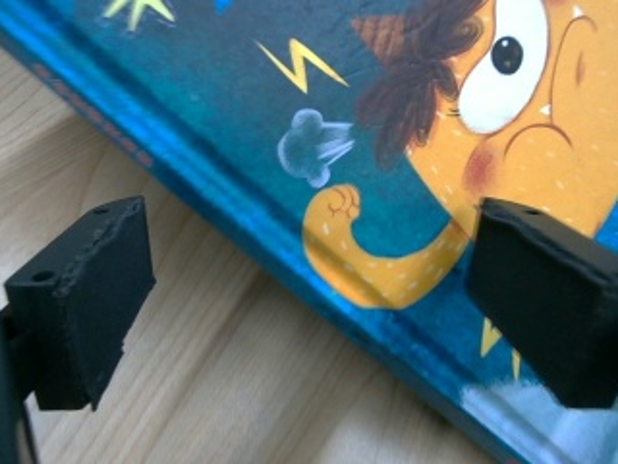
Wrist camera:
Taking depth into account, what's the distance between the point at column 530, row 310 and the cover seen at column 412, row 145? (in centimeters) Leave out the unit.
4.4

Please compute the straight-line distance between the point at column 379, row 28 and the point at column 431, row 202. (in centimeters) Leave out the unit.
4.2

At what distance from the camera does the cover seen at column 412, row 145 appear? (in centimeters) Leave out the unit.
9.9

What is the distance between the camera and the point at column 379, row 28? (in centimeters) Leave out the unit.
9.7

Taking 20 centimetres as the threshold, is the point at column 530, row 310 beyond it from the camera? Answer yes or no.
no

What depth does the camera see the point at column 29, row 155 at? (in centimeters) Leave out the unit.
14.7

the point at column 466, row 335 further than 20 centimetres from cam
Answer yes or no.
no

